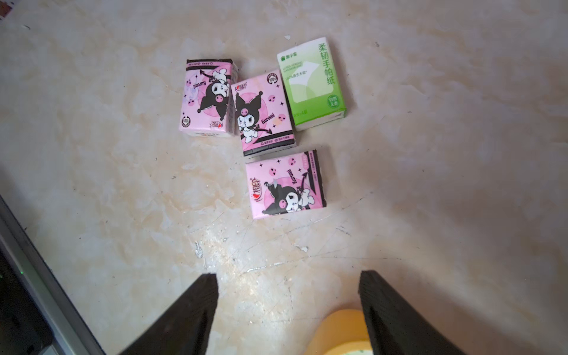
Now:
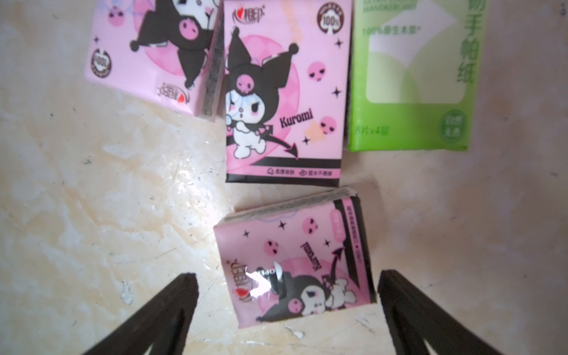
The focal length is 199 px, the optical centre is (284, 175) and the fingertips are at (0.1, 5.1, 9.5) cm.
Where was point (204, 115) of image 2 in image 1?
[229, 132]
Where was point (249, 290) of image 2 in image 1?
[260, 194]
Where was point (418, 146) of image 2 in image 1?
[322, 113]
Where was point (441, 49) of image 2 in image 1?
[317, 75]
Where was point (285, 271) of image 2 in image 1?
[278, 184]
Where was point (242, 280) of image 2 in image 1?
[256, 189]
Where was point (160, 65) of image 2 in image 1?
[209, 115]
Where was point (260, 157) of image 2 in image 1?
[256, 139]
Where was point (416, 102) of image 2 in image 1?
[314, 97]
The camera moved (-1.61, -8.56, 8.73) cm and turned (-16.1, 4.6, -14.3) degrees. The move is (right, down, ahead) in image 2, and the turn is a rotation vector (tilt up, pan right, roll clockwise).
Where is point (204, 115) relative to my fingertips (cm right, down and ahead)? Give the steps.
In image 1: (229, 132)
Lens distortion: small
Corrected for the turn = (229, 132) rotated by (16.1, -4.6, 14.3) degrees = (225, 49)
Disparity in y = 49 − 115 = -66 px
Pixels from centre = 49 − 175 = -126 px
Depth = (focal length × move down − pixels from centre × move ahead) ÷ disparity = (199 × (-8.56) − (-126) × 8.73) ÷ (-66) = (-1703.44 − (-1099.98)) ÷ (-66) = -603.46 ÷ (-66) = 9.1 cm
Right of the camera = (x − centre x) × depth ÷ focal length = (204 − 284) × 9.1 ÷ 199 = -3.7 cm
Down from the camera = (y − centre y) × depth ÷ focal length = (115 − 175) × 9.1 ÷ 199 = -2.7 cm
From the fingertips = (right, down, depth) − fingertips = (-3.7, -2.7, 9.1) − (0.1, 5.1, 9.5) = (-3.8, -7.8, -0.4) cm
Between the fingers? no
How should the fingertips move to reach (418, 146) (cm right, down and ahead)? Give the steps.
In image 1: (322, 113)
Lens distortion: small, but non-square pixels can throw off triangulation
Depth by eye ≈ 8.5 cm
Right of the camera = (x − centre x) × depth ÷ focal length = (418 − 284) × 8.5 ÷ 199 = 5.7 cm
Down from the camera = (y − centre y) × depth ÷ focal length = (146 − 175) × 8.5 ÷ 199 = -1.2 cm
From the fingertips = (right, down, depth) − fingertips = (5.7, -1.2, 8.5) − (0.1, 5.1, 9.5) = (5.6, -6.3, -1.0) cm
Between the fingers? no
